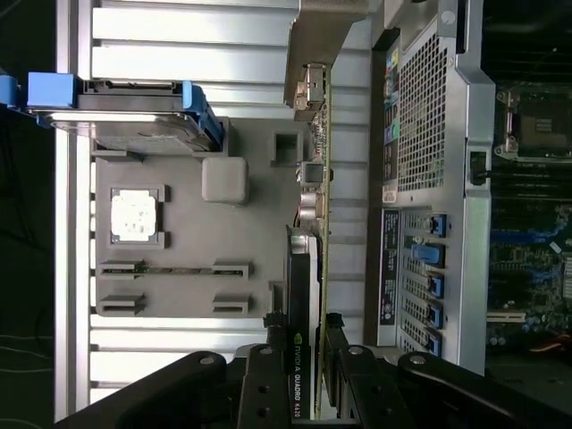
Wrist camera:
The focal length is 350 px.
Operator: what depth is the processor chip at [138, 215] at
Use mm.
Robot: 348 mm.
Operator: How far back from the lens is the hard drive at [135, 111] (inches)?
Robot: 8.4 in.
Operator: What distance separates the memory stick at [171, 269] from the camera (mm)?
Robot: 358 mm.
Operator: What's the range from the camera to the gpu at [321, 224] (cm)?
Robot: 14.9 cm.
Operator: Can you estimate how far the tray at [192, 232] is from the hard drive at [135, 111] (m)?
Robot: 0.173 m.
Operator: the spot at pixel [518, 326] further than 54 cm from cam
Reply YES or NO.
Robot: NO.
